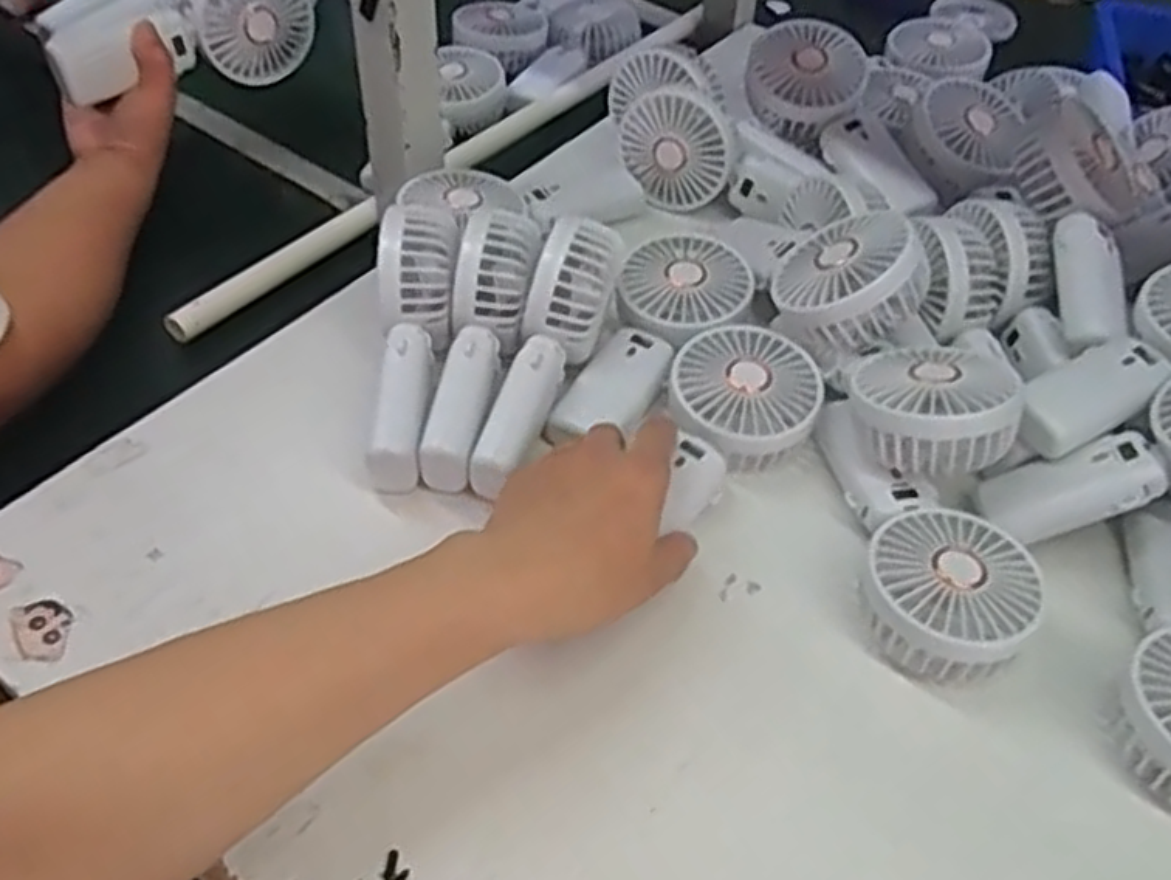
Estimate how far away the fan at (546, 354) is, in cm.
59.7
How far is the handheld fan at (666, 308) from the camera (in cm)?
63.6
